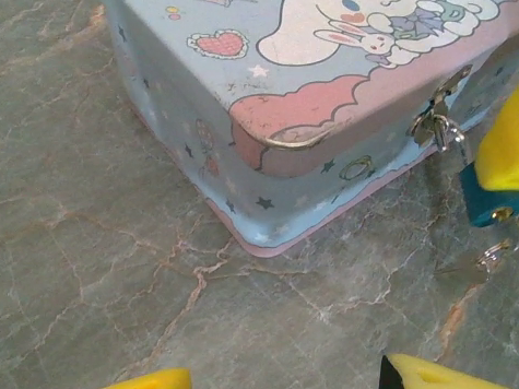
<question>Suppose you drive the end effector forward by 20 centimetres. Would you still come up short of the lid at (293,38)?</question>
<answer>nope</answer>
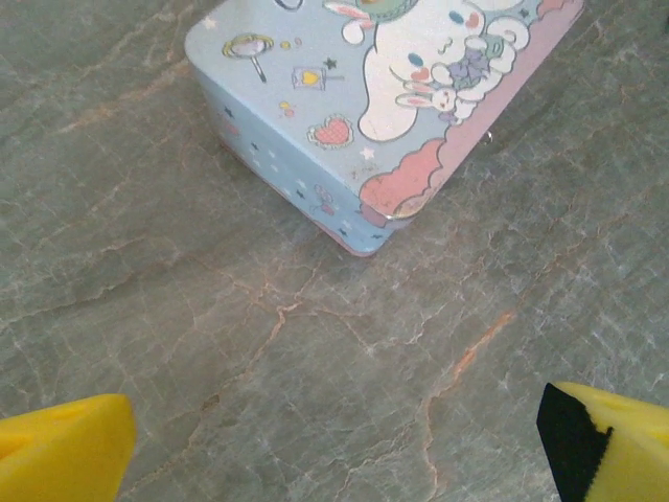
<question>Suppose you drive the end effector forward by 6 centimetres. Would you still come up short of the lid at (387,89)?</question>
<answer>yep</answer>
